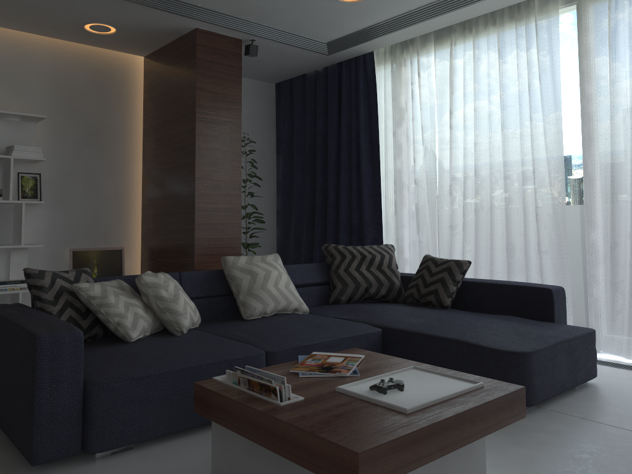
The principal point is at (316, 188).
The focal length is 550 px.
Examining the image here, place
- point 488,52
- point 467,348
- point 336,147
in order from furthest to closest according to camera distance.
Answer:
point 336,147, point 488,52, point 467,348

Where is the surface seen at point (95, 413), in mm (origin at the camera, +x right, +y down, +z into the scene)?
(-831, 851, 2058)

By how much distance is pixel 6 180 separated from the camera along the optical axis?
445 cm

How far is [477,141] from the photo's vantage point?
441 centimetres

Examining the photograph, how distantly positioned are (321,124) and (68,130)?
2453 mm

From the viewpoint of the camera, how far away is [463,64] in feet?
15.2

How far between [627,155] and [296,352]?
2540 millimetres

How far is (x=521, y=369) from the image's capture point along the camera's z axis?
255 centimetres

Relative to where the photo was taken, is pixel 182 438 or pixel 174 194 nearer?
pixel 182 438

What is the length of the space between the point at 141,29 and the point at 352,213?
255 centimetres

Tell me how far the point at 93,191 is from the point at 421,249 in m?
3.06

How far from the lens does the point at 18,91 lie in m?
4.71

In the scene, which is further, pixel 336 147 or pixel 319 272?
pixel 336 147

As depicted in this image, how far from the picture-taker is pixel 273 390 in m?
1.71

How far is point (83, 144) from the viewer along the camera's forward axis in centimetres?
505

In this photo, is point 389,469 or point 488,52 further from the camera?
point 488,52

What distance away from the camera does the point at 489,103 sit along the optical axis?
4.37 meters

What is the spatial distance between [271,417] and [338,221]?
160 inches

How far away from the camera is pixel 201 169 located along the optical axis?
453 centimetres

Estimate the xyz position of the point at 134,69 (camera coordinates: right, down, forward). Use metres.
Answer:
(-1.80, -1.18, 5.41)

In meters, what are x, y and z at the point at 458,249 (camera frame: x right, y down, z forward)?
(1.20, 0.51, 4.56)

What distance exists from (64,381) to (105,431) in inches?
9.9

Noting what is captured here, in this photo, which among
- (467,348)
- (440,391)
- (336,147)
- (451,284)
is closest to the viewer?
(440,391)
